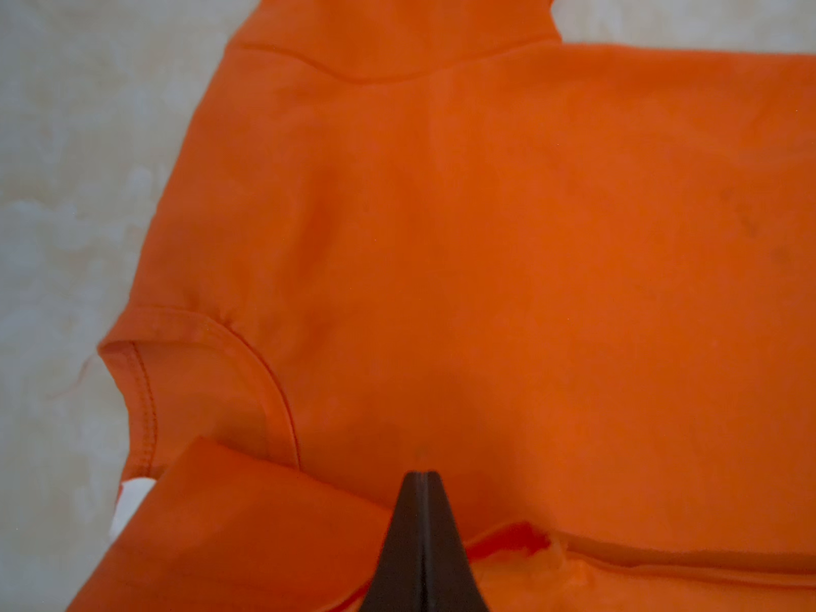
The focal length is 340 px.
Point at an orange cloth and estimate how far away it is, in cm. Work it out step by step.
Position in the image: (511, 260)
Edge pixels: (498, 523), (577, 45)
Size in the image = sqrt((577 - 498)^2 + (523 - 45)^2) = 484 px
Actual size: about 22.1 cm
Distance = focal length * actual size / size in the image = 340 * 22.1 / 484 = 15.5 cm
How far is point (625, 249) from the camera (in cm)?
16.2
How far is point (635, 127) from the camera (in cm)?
17.2
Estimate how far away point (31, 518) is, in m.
0.15
